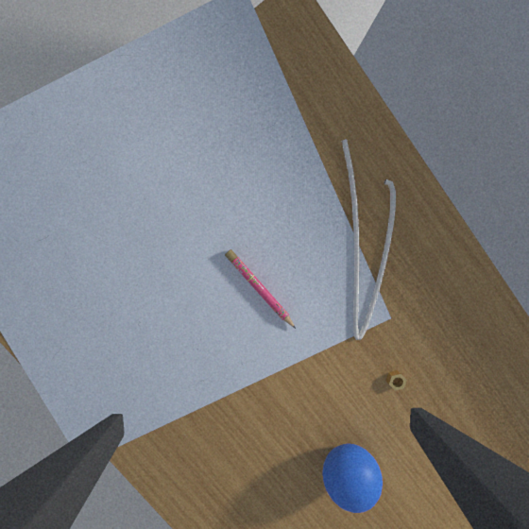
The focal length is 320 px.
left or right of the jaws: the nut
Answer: Right
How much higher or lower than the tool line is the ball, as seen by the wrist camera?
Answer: Down by 0.205 m
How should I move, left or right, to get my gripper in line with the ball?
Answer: Right
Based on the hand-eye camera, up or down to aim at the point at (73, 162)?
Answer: Up
